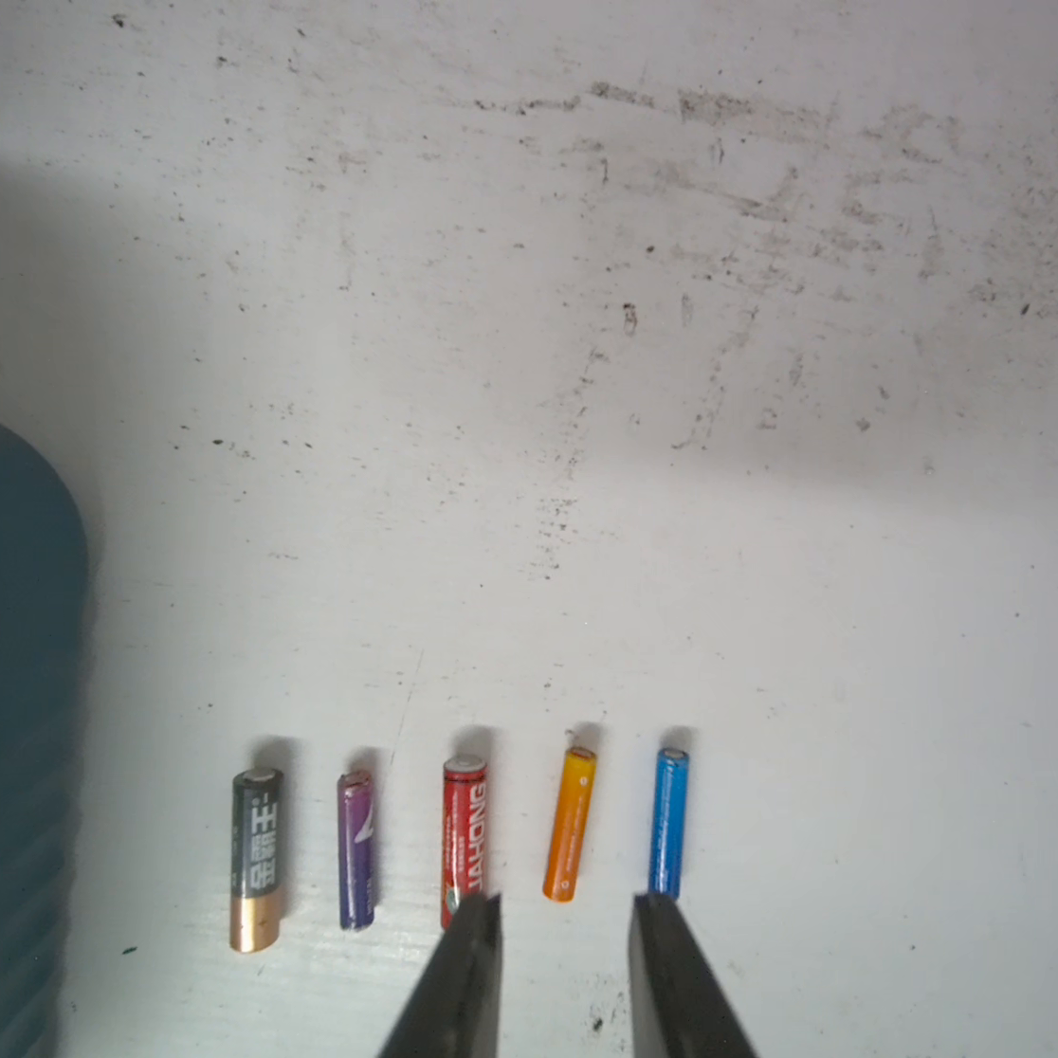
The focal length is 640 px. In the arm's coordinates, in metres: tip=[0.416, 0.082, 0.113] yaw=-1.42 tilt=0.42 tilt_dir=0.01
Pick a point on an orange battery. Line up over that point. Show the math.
Orange battery: pixel (577, 768)
Going straight down, the gripper lands at: (534, 719)
Offset right in the picture ~ 0.013 m
Offset up in the picture ~ -0.011 m
Picture right, in the arm's axes = (cos(yaw), sin(yaw)) = (cos(-1.42), sin(-1.42)) = (0.150, -0.989)
Picture up, in the arm's axes = (-sin(yaw), cos(yaw)) = (0.989, 0.150)
Move = offset right * picture right + offset up * picture up = 0.013 * (0.150, -0.989) + (-0.011) * (0.989, 0.150) = (-0.009, -0.015) m
New position = tip + move = (0.416, 0.082) + (-0.009, -0.015) = (0.407, 0.067) m
Length of the move = sqrt((-0.009)**2 + (-0.015)**2) = 0.017 m
Lined up already (within 0.02 m)? 0.017 < 0.02, so yes
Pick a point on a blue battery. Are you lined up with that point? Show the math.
Blue battery: pixel (672, 760)
Going straight down, the gripper lands at: (534, 719)
Offset right in the picture ~ 0.043 m
Offset up in the picture ~ -0.011 m
Picture right, in the arm's axes = (cos(yaw), sin(yaw)) = (cos(-1.42), sin(-1.42)) = (0.150, -0.989)
Picture up, in the arm's axes = (-sin(yaw), cos(yaw)) = (0.989, 0.150)
Move = offset right * picture right + offset up * picture up = 0.043 * (0.150, -0.989) + (-0.011) * (0.989, 0.150) = (-0.004, -0.044) m
New position = tip + move = (0.416, 0.082) + (-0.004, -0.044) = (0.412, 0.038) m
Length of the move = sqrt((-0.004)**2 + (-0.044)**2) = 0.044 m
Lined up (within 0.02 m)? 0.044 >= 0.02, so no
